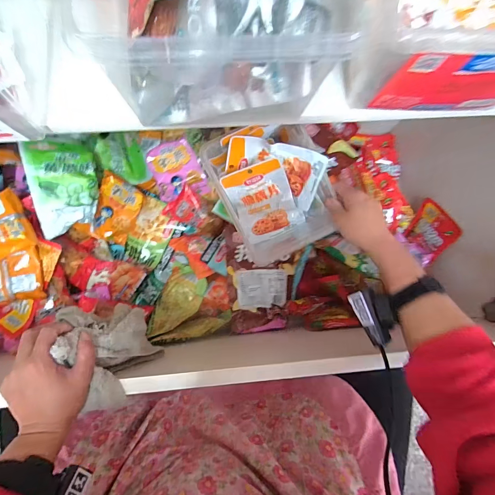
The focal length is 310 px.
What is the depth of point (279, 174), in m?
0.476
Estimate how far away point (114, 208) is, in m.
0.735
